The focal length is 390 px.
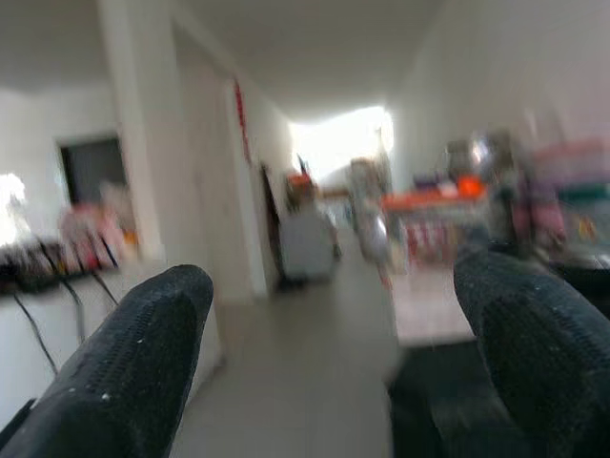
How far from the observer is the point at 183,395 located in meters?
0.077

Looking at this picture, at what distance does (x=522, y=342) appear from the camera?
0.233ft

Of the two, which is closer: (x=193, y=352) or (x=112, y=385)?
(x=112, y=385)

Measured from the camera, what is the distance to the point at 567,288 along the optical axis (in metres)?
0.069

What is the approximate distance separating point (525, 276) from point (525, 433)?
0.028 m

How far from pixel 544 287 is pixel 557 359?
0.012 metres

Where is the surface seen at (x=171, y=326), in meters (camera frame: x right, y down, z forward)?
(-0.026, 0.018, 0.074)

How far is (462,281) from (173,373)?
68mm

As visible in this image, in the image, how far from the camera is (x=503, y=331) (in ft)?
0.247

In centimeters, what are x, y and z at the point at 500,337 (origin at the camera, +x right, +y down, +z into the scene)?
(3.8, 2.1, 7.6)

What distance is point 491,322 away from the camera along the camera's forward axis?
3.09 inches

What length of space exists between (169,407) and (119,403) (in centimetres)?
1.3

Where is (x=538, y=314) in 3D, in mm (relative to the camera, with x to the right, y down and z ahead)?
(41, 15, 69)

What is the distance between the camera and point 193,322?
82mm

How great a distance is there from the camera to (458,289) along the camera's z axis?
0.097 m

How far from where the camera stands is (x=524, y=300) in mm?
71

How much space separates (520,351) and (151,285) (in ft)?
0.238

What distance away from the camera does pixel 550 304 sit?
67mm

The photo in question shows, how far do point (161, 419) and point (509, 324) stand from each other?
0.219 ft
